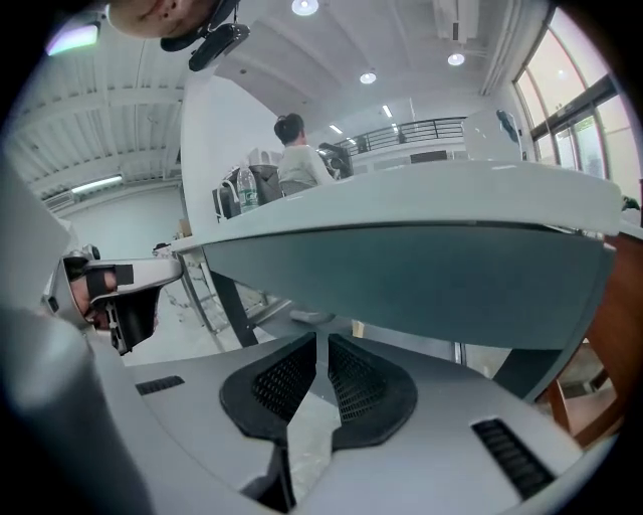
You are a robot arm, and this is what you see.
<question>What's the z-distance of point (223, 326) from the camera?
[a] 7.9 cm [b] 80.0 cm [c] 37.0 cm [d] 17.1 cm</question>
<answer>[b]</answer>
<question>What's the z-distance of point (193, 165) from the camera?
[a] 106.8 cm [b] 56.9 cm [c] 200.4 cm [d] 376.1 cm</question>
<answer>[a]</answer>
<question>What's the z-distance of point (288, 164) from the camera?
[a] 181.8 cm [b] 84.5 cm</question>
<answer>[b]</answer>
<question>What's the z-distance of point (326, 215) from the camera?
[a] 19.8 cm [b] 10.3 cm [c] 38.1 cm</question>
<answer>[b]</answer>
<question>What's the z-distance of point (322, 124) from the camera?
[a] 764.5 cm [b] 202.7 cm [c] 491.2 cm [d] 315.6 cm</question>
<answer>[c]</answer>
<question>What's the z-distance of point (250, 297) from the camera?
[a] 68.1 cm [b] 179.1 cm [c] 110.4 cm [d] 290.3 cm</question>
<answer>[c]</answer>
